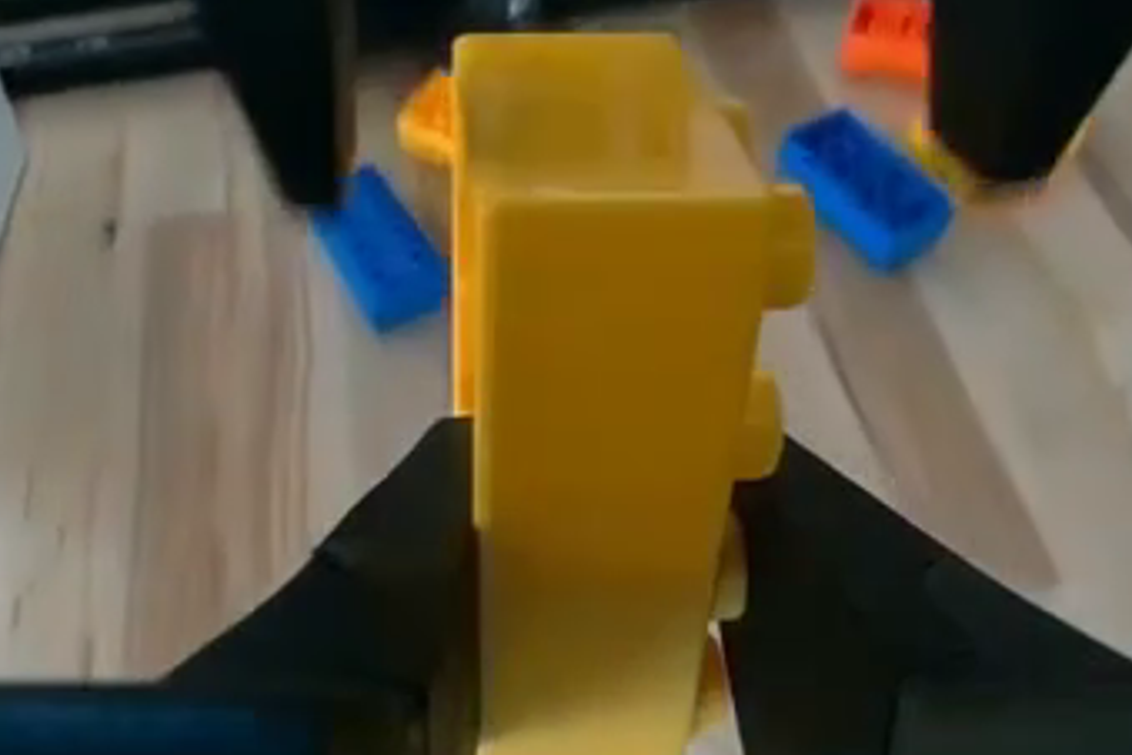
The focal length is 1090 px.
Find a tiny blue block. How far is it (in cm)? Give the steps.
Position in the image: (883, 205)
Opposite edges: (795, 130), (929, 245)
Span in pixels = √((929 - 795)² + (245 - 130)²) = 177 px
Real span ≈ 6.9 cm
Depth = focal length × real span / span in pixels = 1090 × 6.9 / 177 = 42.5 cm
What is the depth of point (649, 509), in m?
0.083
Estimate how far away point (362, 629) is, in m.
0.064
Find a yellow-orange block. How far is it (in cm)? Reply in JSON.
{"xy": [632, 245], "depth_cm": 7.1}
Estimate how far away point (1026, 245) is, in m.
0.418
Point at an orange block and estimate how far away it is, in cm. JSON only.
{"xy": [883, 48], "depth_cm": 46.3}
